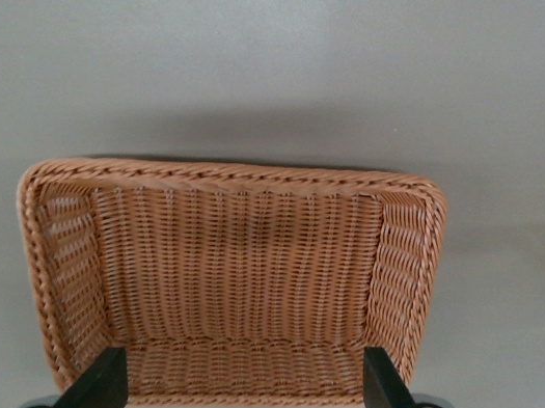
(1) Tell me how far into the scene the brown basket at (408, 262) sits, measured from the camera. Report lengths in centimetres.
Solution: The brown basket at (408, 262) sits about 36.8cm away.
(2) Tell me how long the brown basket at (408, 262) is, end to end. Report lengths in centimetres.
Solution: Roughly 34.1cm.
